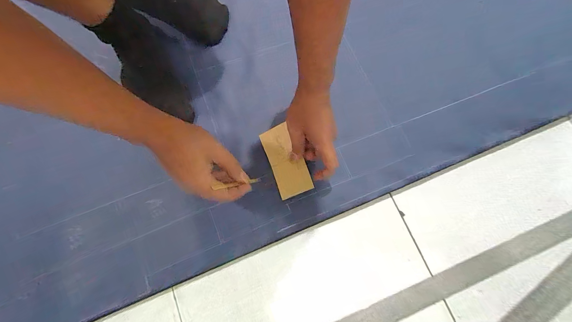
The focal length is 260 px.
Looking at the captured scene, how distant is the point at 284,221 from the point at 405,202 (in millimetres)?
220

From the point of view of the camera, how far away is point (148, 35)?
0.46 meters

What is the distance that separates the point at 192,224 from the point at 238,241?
3.54 inches

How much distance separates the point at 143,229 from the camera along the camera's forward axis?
457 millimetres

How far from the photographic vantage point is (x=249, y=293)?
41.3 cm

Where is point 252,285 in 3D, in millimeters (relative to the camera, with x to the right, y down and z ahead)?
(-54, 202, 416)

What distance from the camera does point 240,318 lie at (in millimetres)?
401

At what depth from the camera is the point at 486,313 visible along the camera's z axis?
40.2 cm

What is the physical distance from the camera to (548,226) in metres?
0.46

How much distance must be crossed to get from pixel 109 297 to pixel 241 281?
0.704 ft

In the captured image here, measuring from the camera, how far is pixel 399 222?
0.44 meters

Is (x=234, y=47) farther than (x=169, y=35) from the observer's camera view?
Yes

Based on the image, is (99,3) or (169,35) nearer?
(99,3)

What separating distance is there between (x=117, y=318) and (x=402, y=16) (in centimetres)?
135.8

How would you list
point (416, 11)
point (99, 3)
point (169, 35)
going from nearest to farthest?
point (99, 3) < point (169, 35) < point (416, 11)

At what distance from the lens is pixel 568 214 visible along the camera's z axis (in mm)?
468

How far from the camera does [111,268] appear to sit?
1.424 ft

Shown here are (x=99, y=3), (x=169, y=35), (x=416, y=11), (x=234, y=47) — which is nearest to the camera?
(x=99, y=3)

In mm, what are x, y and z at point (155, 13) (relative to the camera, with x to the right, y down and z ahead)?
(-240, -271, 470)

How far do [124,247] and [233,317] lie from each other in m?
0.23

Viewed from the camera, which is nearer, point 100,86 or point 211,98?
point 100,86

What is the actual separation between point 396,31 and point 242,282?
48.09 inches

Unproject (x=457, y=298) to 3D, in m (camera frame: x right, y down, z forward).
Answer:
(0.279, 0.223, 0.416)
